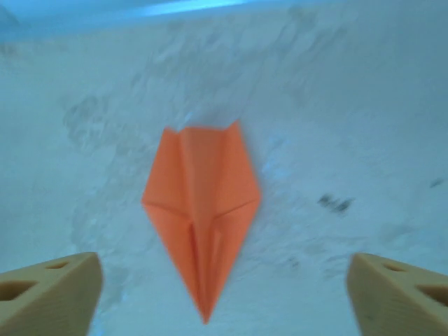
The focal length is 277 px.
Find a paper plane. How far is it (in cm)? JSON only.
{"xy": [203, 224], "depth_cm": 28.2}
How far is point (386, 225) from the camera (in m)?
0.272
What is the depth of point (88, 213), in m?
0.327
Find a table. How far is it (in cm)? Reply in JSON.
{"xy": [350, 105], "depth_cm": 31.3}
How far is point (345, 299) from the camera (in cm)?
25.9
